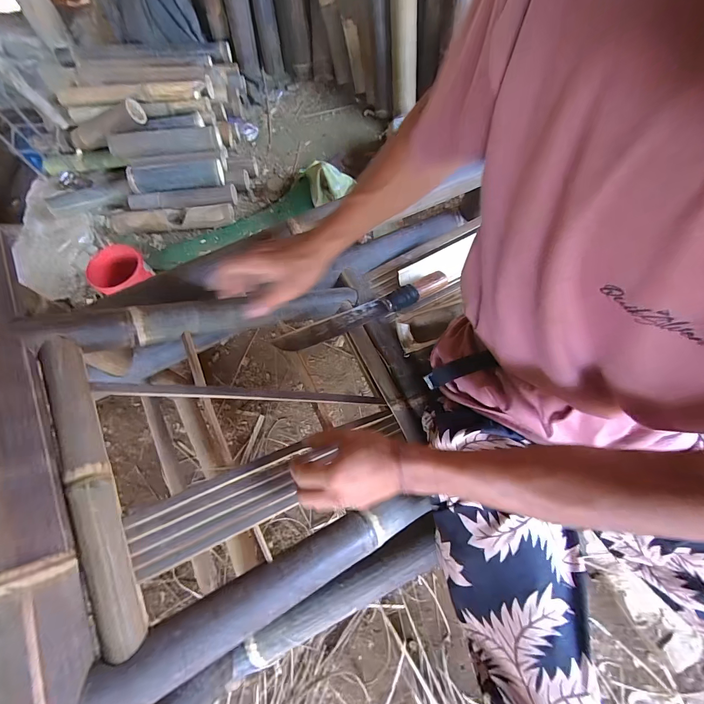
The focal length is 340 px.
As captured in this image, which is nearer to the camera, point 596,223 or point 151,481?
point 596,223

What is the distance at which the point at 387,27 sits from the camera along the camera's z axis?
127.1 cm

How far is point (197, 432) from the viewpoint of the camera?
2.576 feet

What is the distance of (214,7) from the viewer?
1.22 meters

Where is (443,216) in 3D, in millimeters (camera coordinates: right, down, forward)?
(198, -294, 731)

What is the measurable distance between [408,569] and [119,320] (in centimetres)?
53.7

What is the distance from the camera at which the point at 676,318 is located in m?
0.23

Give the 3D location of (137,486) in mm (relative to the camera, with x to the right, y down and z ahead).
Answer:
(-537, 338, 846)

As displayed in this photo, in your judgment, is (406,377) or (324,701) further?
(324,701)

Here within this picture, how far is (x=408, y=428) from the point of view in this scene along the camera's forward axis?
554mm

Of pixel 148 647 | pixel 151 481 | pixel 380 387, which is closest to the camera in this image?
pixel 148 647

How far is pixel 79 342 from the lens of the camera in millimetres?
399

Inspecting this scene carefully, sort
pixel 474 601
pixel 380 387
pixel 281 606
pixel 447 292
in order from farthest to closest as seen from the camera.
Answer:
pixel 447 292, pixel 380 387, pixel 474 601, pixel 281 606

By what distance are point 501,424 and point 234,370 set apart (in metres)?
0.74

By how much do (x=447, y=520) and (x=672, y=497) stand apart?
0.857 ft

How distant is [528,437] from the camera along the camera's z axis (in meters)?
0.44

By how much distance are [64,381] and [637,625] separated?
44.65 inches

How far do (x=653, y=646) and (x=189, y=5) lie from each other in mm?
2231

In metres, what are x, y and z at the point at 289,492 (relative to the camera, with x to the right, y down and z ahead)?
(-0.078, 0.175, 0.422)

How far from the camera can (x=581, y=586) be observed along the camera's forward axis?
418 millimetres

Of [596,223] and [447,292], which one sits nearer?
[596,223]

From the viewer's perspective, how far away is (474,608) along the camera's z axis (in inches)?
16.85

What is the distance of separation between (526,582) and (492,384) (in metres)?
0.23
